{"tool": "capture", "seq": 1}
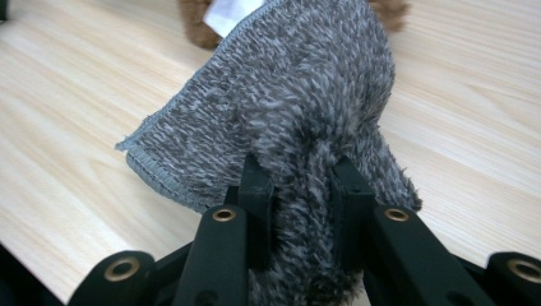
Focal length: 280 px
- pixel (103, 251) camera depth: 15.7 centimetres
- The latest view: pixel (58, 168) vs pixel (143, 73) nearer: pixel (58, 168)
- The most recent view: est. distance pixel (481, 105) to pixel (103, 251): 26.6 centimetres
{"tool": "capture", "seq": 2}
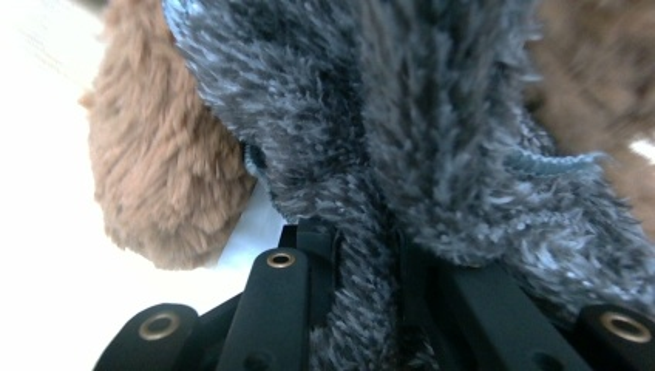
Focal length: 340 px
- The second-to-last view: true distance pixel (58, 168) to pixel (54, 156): 1.2 centimetres
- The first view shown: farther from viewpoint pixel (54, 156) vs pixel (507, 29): pixel (507, 29)
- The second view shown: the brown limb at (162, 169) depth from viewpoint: 8.4 centimetres
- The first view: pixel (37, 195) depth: 17.7 centimetres
